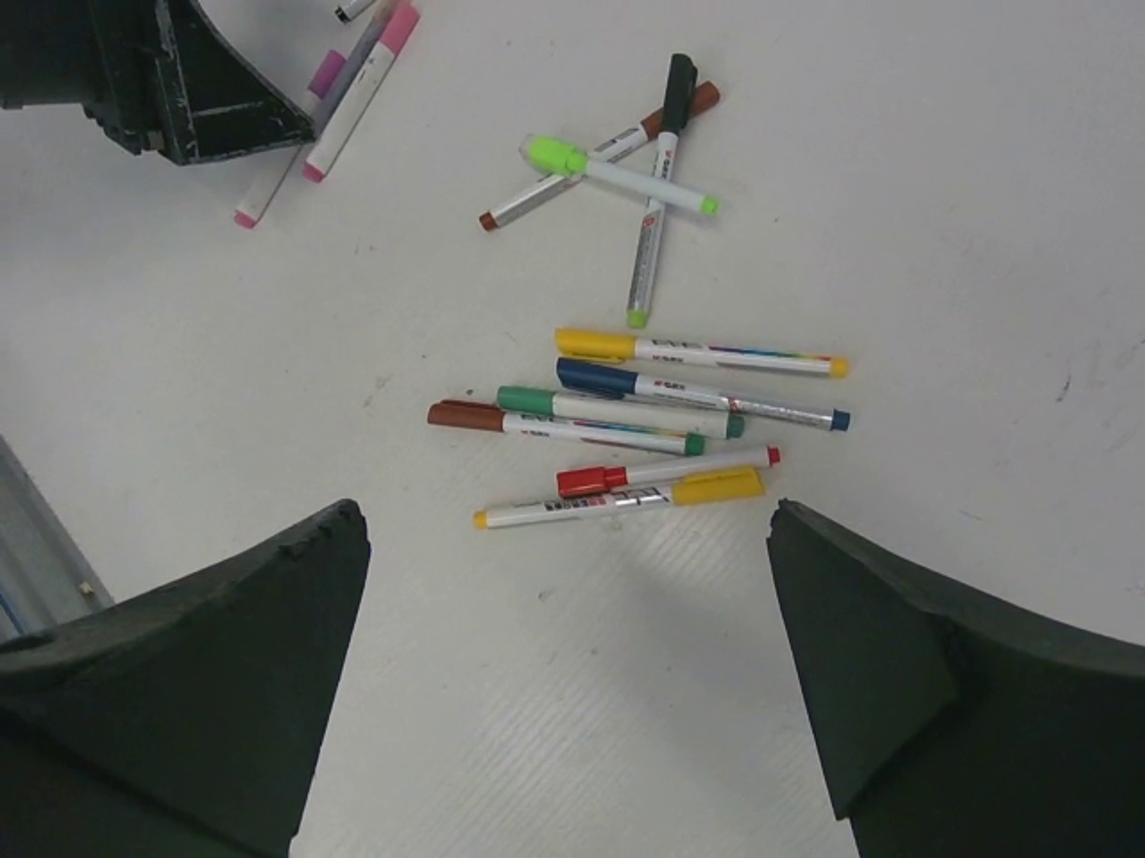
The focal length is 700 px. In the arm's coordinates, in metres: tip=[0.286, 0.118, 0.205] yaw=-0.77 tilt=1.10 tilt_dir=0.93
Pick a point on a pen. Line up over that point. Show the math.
Pen: at (582, 376)
Where the gripper would land: (669, 550)
Offset right in the image ≈ -0.040 m
Offset up in the image ≈ 0.085 m
Image right, in the arm's axes = (cos(yaw), sin(yaw)) = (cos(-0.77), sin(-0.77)) = (0.718, -0.696)
Image up, in the arm's axes = (-sin(yaw), cos(yaw)) = (0.696, 0.718)
Move = offset right × image right + offset up × image up = -0.040 × (0.718, -0.696) + 0.085 × (0.696, 0.718) = (0.030, 0.089) m
Target = tip + move = (0.286, 0.118) + (0.030, 0.089) = (0.316, 0.207) m
Distance to move = √(0.030² + 0.089²) = 0.094 m
Lined up before moving (within 0.02 m)? 0.094 ≥ 0.02, so no
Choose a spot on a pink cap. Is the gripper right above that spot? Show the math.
Pink cap: at (319, 84)
Where the gripper would land: (669, 550)
Offset right in the image ≈ -0.206 m
Offset up in the image ≈ 0.284 m
Image right, in the arm's axes = (cos(yaw), sin(yaw)) = (cos(-0.77), sin(-0.77)) = (0.718, -0.696)
Image up, in the arm's axes = (-sin(yaw), cos(yaw)) = (0.696, 0.718)
Move = offset right × image right + offset up × image up = -0.206 × (0.718, -0.696) + 0.284 × (0.696, 0.718) = (0.050, 0.347) m
Target = tip + move = (0.286, 0.118) + (0.050, 0.347) = (0.336, 0.465) m
Distance to move = √(0.050² + 0.347²) = 0.351 m
Lined up (within 0.02 m)? 0.351 ≥ 0.02, so no
